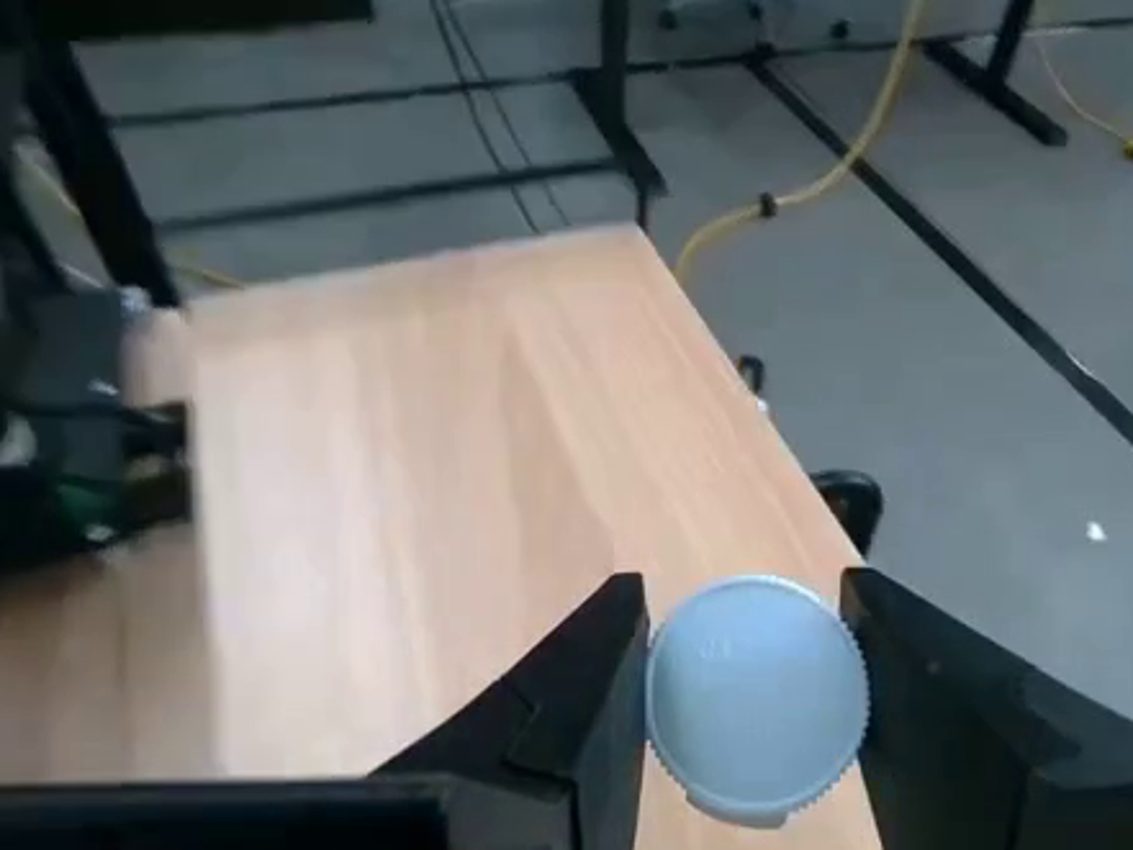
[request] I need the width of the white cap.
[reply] 2.5 cm
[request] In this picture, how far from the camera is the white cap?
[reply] 9.0 cm
